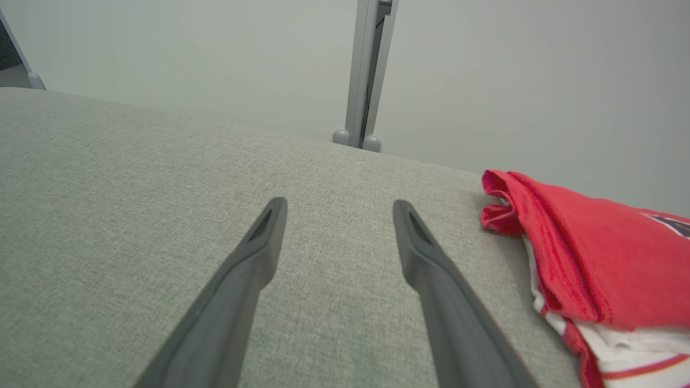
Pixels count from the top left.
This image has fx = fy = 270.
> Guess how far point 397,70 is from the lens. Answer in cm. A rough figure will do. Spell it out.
Forty-nine centimetres.
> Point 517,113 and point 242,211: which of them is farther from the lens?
Point 517,113.
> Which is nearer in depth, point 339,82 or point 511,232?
Point 511,232.
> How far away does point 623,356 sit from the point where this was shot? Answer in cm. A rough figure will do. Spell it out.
Thirteen centimetres.
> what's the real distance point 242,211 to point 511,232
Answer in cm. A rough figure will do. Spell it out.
Twenty centimetres.
